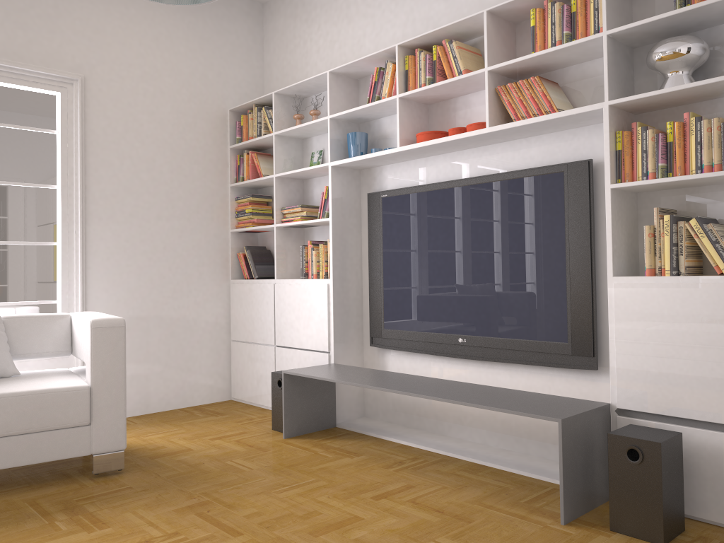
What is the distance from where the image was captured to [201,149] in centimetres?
519

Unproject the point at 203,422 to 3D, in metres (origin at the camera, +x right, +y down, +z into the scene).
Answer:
(-1.14, 1.18, 4.51)

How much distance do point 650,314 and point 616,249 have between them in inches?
13.7

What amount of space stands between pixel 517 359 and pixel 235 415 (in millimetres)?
2271

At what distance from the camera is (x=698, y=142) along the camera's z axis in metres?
2.67

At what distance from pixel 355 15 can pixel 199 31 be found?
1.38 metres

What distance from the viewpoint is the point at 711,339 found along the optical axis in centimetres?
256

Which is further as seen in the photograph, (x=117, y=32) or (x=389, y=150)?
(x=117, y=32)

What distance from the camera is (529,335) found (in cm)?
343

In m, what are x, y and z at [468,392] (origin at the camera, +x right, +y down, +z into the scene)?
(0.55, 0.69, 3.22)

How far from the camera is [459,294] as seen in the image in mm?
3788

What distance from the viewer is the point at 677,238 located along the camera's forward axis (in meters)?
2.75

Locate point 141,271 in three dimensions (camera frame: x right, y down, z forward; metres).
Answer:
(-1.70, 0.10, 4.81)

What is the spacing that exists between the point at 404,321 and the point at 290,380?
32.9 inches

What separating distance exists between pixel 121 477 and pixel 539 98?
2.94m

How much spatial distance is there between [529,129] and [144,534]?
2652mm

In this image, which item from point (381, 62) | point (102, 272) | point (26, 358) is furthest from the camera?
point (102, 272)

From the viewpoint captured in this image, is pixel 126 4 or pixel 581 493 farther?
pixel 126 4

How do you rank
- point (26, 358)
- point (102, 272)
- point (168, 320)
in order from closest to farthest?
point (26, 358) < point (102, 272) < point (168, 320)

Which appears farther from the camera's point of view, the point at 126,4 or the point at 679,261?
the point at 126,4

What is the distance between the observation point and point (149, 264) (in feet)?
15.9

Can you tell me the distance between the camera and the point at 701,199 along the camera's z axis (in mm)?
2869

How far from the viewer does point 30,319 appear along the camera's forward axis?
3685mm
